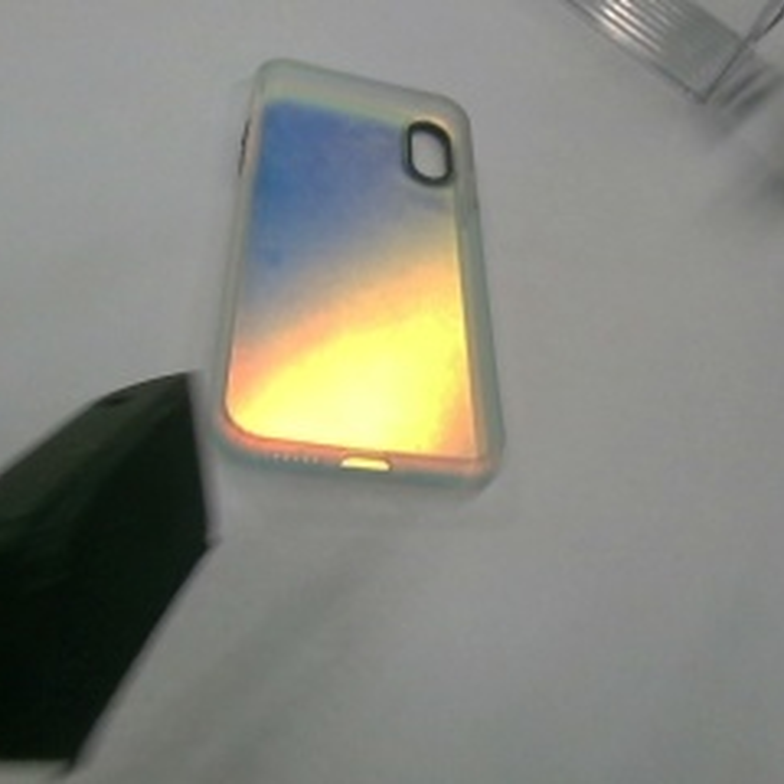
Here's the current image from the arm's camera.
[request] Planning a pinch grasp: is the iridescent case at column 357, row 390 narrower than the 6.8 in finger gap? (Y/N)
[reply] Y.
